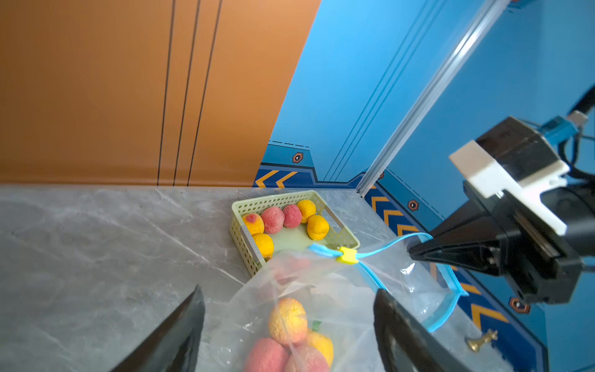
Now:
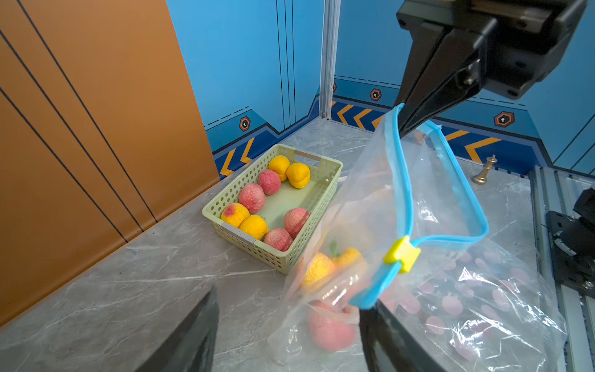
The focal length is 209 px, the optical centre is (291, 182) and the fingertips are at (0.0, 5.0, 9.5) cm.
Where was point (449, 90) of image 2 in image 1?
[473, 256]
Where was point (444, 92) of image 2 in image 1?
[467, 253]
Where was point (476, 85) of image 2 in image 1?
[496, 268]
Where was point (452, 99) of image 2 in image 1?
[472, 264]
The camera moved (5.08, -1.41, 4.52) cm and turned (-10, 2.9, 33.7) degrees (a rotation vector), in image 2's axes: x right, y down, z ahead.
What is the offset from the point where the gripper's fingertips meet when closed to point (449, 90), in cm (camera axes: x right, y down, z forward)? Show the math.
Same point in image 1: (473, 256)
Lens distortion: small, but non-square pixels can throw off triangulation
Depth by eye: about 17.5 cm
Right of the camera: about 13.3 cm
Down from the camera: about -7.2 cm
From the fingertips = (right, down, depth) - fingertips = (13.3, -7.2, 17.5) - (0.0, 5.0, 9.5) = (13.3, -12.2, 8.0) cm
Between the fingers? no
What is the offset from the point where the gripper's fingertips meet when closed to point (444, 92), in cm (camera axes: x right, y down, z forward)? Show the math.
Same point in image 1: (467, 253)
Lens distortion: small, but non-square pixels can throw off triangulation
Depth by eye: about 17.6 cm
Right of the camera: about 13.0 cm
Down from the camera: about -7.1 cm
From the fingertips = (right, down, depth) - fingertips = (13.0, -7.1, 17.6) - (0.0, 5.0, 9.5) = (13.0, -12.1, 8.1) cm
Between the fingers? no
